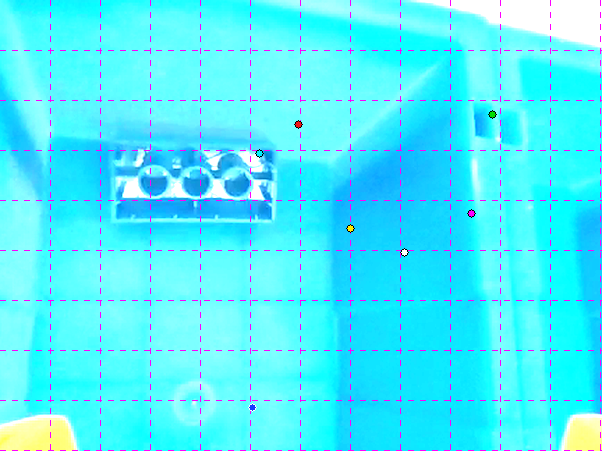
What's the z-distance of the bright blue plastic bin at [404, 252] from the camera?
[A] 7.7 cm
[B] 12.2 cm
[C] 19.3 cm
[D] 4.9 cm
[C] 19.3 cm
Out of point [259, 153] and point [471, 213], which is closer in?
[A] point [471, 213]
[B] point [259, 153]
[A] point [471, 213]
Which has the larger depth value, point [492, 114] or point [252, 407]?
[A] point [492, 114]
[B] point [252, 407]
[B] point [252, 407]
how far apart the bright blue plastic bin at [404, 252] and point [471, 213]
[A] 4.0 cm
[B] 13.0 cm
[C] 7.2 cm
[A] 4.0 cm
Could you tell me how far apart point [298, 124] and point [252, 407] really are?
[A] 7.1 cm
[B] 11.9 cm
[B] 11.9 cm
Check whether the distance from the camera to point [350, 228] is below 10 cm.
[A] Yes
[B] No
[B] No
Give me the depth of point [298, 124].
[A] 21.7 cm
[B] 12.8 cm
[A] 21.7 cm
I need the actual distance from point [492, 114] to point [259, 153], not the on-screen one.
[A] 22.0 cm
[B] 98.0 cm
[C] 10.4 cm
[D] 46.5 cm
[C] 10.4 cm
